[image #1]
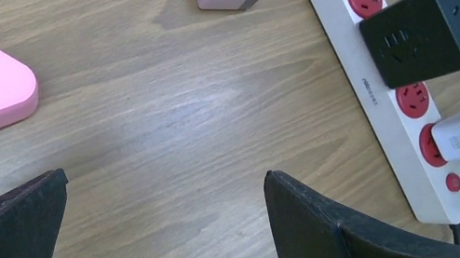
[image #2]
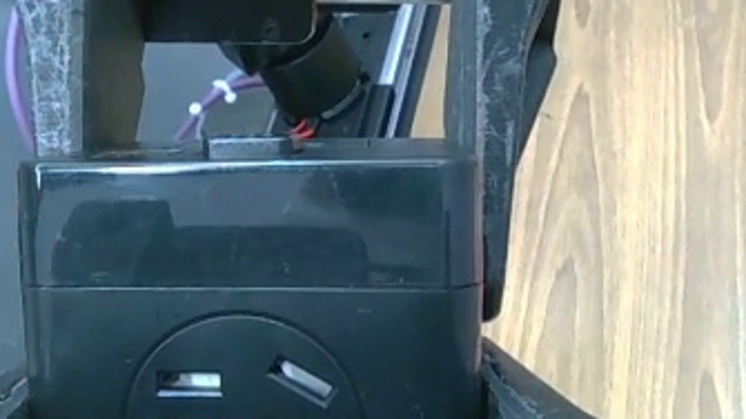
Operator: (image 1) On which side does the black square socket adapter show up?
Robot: Right.
